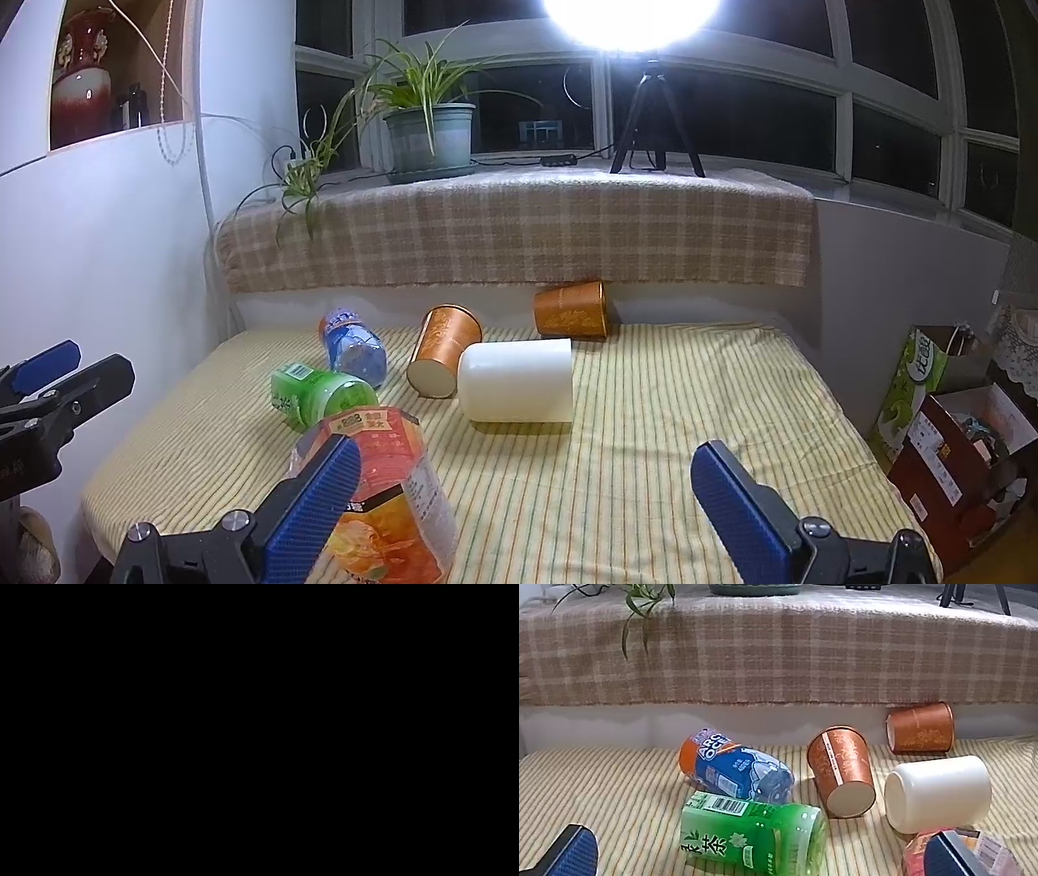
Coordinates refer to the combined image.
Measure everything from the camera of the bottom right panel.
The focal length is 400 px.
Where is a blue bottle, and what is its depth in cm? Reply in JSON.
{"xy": [736, 762], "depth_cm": 40.2}
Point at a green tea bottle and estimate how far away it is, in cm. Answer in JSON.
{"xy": [755, 841], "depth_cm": 31.1}
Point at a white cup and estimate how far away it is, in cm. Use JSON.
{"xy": [939, 793], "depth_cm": 34.2}
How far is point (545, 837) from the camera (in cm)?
36.7
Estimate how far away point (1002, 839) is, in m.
0.35
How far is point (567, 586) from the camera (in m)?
0.64
